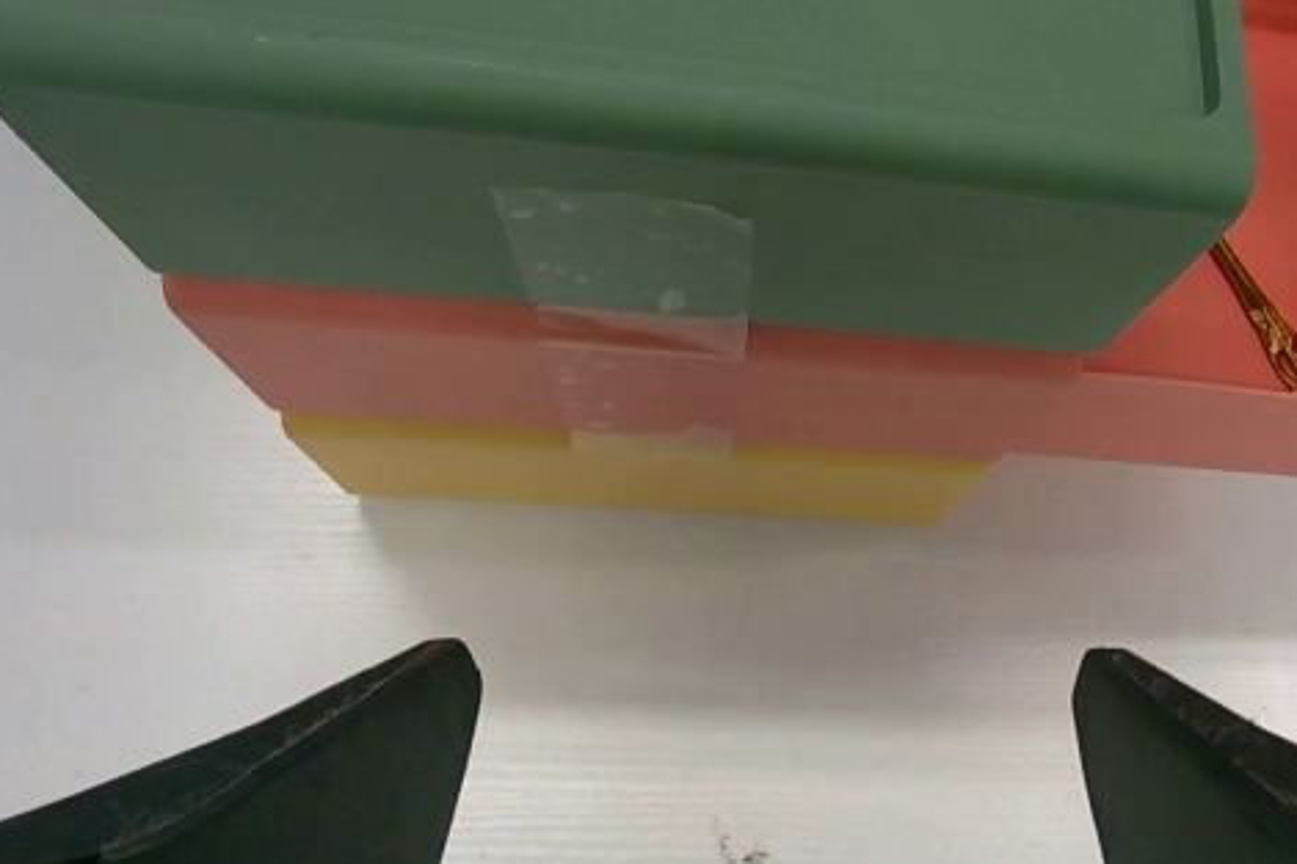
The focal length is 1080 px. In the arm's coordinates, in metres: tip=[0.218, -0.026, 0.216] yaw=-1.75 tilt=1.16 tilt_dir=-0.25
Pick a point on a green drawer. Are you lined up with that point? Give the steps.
Green drawer: pixel (931, 100)
Spot straight below the gripper: (694, 766)
Offset right in the picture ~ 0.023 m
Offset up in the picture ~ 0.086 m
Picture right, in the arm's axes = (cos(yaw), sin(yaw)) = (cos(-1.75), sin(-1.75)) = (-0.178, -0.984)
Picture up, in the arm's axes = (-sin(yaw), cos(yaw)) = (0.984, -0.178)
Move = offset right * picture right + offset up * picture up = 0.023 * (-0.178, -0.984) + 0.086 * (0.984, -0.178) = (0.081, -0.038) m
Target = tip + move = (0.218, -0.026) + (0.081, -0.038) = (0.299, -0.064) m
Length of the move = sqrt(0.081**2 + (-0.038)**2) = 0.089 m
Lined up (within 0.02 m)? 0.089 >= 0.02, so no
